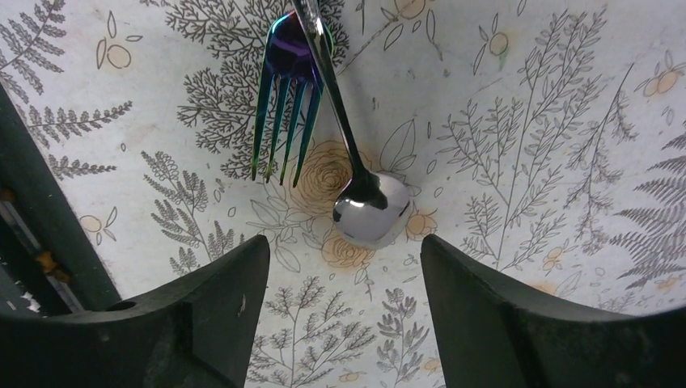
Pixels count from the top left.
Is the robot's tool lined up with the spoon at (x=372, y=202), allowing 3.1 centimetres of error? Return a boolean. -> true
Compute the distance along the gripper's forward axis from the finger tips to the spoon at (x=372, y=202). A rough figure will do. Don't use digits. -> two centimetres
